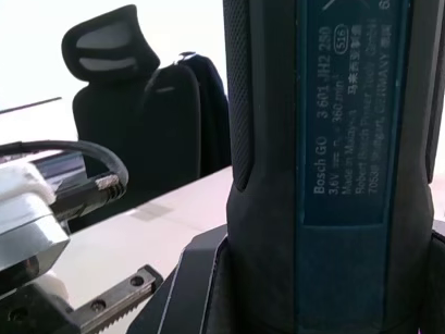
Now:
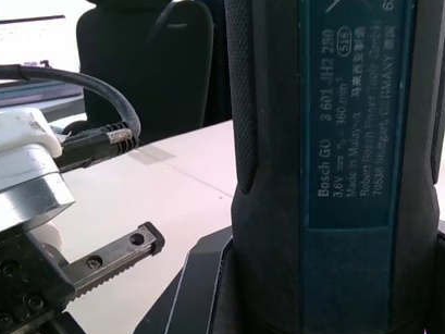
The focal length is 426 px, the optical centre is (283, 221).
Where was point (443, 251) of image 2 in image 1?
on the gripper
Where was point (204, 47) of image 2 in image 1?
[192, 105]
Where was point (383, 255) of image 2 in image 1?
on the gripper
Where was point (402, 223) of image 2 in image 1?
on the gripper
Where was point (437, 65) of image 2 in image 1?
on the gripper
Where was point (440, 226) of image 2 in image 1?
on the gripper
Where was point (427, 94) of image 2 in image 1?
on the gripper
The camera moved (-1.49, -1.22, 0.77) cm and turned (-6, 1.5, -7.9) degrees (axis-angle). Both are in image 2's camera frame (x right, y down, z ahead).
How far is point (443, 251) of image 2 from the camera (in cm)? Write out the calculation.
Same point in image 1: it moves with the camera, so can't triangulate
Depth ≈ 7.7 cm
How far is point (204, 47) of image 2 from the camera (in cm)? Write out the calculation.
Same point in image 1: (192, 105)
Lens distortion: small
Corrected for the turn = (192, 105) rotated by (6, -1.5, 7.9) degrees = (197, 42)
Shift in x = 197 − 204 = -7 px, too small to triangulate
Depth ≈ 94.1 cm
